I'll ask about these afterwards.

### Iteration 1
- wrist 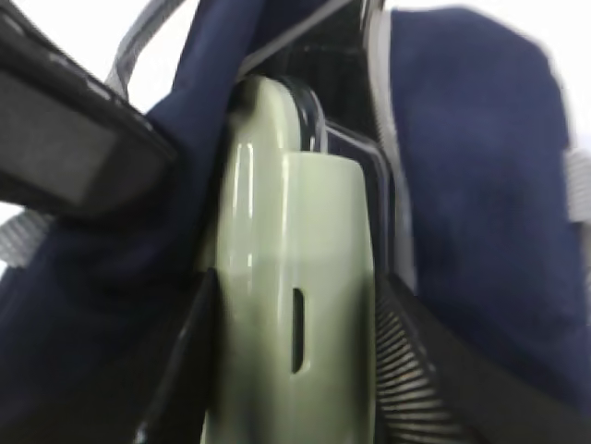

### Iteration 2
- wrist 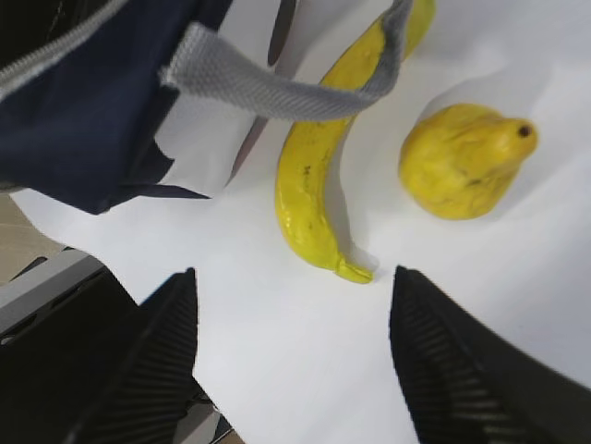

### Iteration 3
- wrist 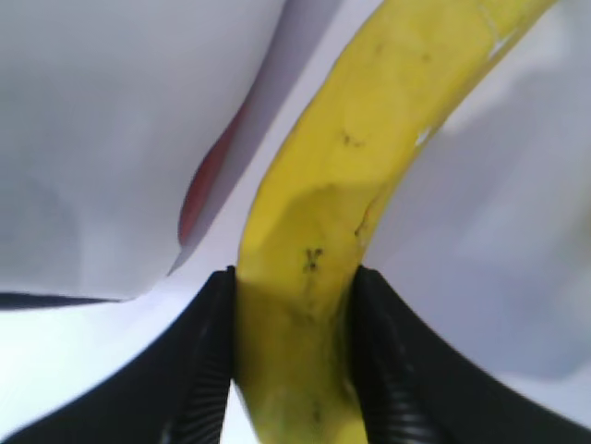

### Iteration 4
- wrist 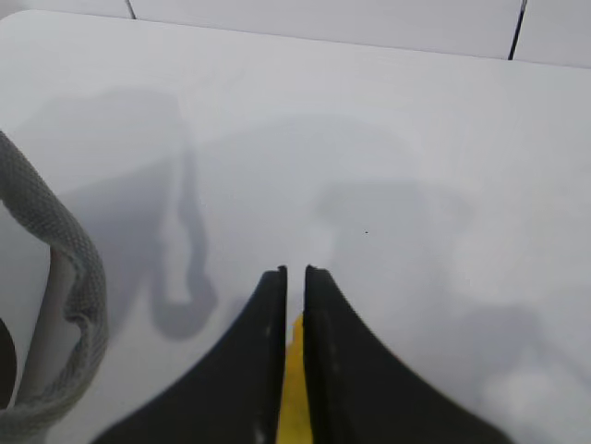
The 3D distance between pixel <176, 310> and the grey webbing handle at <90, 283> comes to nine centimetres.
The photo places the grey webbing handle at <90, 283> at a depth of seventeen centimetres.
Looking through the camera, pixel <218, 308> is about twenty-five centimetres away.
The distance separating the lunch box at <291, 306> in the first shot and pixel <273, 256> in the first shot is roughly one centimetre.
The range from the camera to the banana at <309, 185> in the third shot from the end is thirty-two centimetres.
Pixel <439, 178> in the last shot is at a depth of thirty centimetres.
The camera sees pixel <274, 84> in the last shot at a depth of forty centimetres.
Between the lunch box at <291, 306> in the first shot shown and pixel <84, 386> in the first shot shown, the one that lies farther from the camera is the lunch box at <291, 306> in the first shot shown.
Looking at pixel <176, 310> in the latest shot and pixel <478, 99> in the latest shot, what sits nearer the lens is pixel <176, 310> in the latest shot.
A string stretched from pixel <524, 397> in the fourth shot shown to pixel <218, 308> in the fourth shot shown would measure sixteen centimetres.
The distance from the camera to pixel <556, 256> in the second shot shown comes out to thirty-four centimetres.
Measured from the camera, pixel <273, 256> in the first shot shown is ten centimetres away.
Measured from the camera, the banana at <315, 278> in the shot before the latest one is ten centimetres away.
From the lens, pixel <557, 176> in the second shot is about thirty-five centimetres away.
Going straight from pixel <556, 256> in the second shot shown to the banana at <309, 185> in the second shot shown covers nineteen centimetres.
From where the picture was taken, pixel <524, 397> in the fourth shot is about twenty-one centimetres away.
